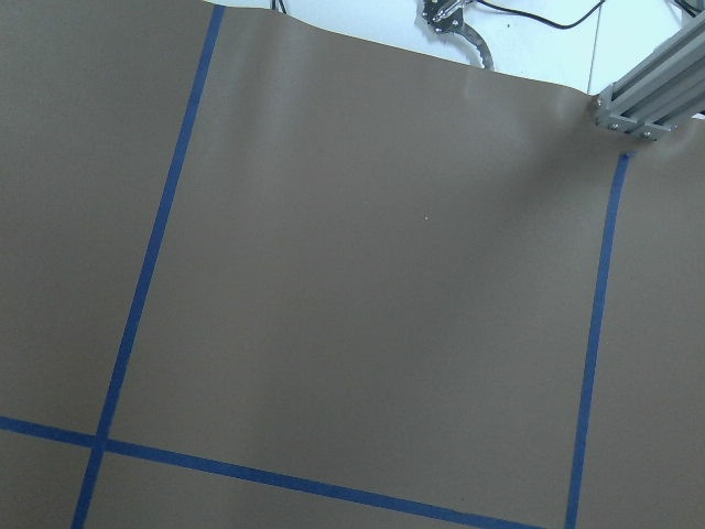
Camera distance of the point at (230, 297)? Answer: 43.8 centimeters
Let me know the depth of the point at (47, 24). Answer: 45.5 centimeters
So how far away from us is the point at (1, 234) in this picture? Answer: 42.9 centimeters
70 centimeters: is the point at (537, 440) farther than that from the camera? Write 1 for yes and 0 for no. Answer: 0
